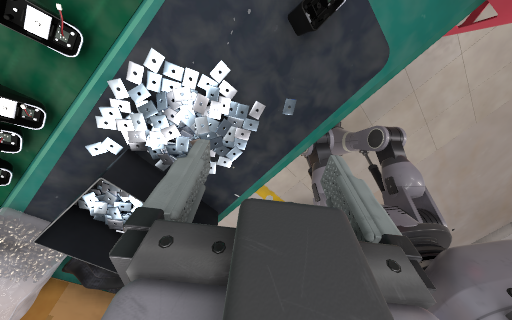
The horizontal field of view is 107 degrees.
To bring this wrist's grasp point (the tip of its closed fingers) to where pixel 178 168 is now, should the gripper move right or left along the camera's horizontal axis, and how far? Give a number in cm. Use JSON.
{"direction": "left", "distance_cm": 5.6}

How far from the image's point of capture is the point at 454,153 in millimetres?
1503

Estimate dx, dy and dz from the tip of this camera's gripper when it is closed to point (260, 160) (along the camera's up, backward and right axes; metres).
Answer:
(0.001, -0.222, -0.001)

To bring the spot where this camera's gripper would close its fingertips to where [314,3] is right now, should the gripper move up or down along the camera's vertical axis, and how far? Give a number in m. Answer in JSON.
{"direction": "up", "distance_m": 0.210}

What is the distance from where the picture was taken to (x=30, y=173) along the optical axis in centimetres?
32.5

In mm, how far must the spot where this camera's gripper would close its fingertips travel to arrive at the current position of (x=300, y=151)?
242

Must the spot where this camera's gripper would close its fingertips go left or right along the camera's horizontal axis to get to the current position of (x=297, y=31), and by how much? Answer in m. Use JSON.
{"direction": "right", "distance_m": 0.049}

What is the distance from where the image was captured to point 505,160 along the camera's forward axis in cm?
163.8

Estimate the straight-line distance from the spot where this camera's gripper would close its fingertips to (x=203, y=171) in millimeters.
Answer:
52

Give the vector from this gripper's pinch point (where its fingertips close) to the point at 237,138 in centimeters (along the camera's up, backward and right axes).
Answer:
(4.1, -18.8, -4.4)

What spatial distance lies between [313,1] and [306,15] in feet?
0.118

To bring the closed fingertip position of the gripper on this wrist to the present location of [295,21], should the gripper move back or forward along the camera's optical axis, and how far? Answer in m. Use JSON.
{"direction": "forward", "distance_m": 0.104}

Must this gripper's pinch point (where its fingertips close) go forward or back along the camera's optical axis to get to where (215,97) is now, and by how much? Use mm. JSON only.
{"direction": "forward", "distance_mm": 145}

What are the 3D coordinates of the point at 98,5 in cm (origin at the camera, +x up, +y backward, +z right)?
(19.2, -23.7, -19.5)

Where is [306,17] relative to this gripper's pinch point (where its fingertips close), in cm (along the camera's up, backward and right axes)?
(18.1, -8.2, 5.4)

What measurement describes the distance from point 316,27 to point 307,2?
0.034 meters

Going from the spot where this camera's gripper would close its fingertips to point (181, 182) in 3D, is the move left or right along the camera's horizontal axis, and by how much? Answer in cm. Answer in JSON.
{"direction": "left", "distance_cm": 5.1}

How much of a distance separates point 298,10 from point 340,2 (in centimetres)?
6.5

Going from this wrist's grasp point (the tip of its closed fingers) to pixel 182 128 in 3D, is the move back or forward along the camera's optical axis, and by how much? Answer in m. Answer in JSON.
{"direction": "forward", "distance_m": 0.146}

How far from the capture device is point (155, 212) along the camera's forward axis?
84mm
